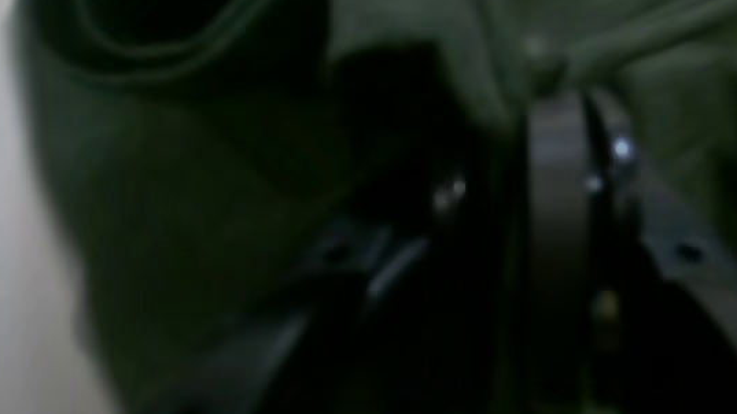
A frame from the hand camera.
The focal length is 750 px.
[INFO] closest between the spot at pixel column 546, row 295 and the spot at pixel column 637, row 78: the spot at pixel column 546, row 295
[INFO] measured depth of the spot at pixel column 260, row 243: 7 in
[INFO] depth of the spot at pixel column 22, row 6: 8 in
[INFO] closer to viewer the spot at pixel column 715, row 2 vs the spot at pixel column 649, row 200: the spot at pixel column 649, row 200
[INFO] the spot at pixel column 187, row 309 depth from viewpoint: 7 in
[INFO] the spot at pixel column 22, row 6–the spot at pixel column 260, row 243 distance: 4 in
